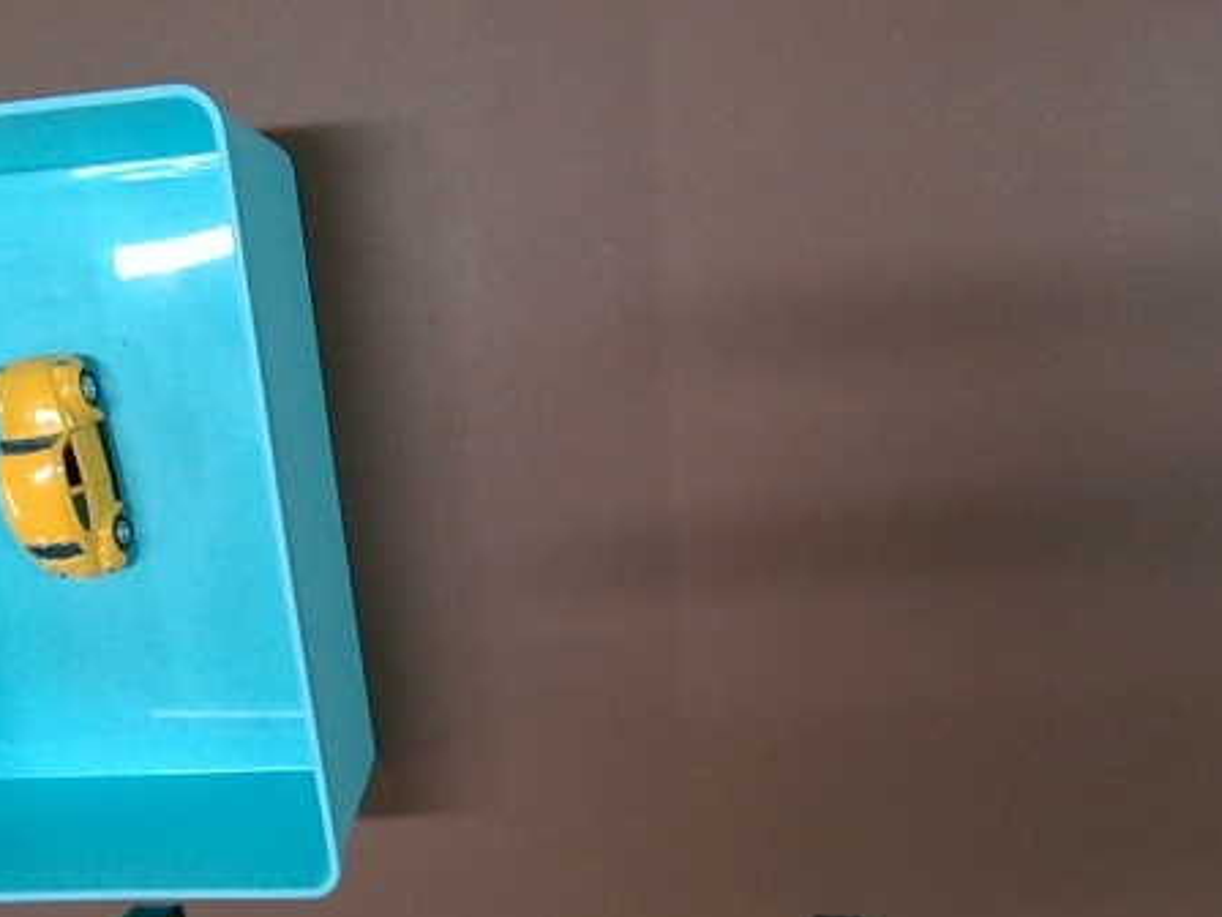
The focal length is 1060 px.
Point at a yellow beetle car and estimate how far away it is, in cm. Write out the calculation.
Position in the image: (58, 484)
Endpoints: (30, 359), (80, 578)
Size in the image = √((80 − 30)² + (578 − 359)²) = 225 px
True size ≈ 10.3 cm
Depth = focal length × true size ÷ size in the image = 1060 × 10.3 ÷ 225 = 48.5 cm
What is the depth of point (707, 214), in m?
0.45
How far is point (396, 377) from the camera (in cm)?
48.5
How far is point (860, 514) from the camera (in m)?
0.49
